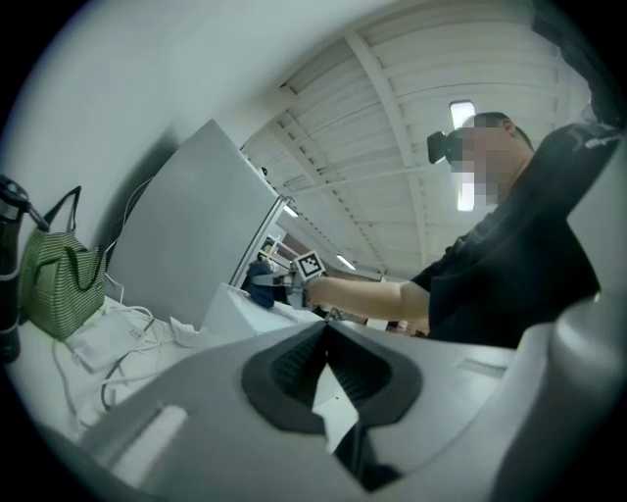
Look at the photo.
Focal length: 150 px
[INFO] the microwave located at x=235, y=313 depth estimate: 270 mm
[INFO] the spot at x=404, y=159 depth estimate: 1339 mm
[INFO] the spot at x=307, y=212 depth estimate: 3766 mm
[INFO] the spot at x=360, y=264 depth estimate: 4590 mm
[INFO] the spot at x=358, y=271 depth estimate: 4600 mm
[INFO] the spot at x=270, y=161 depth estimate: 2535 mm
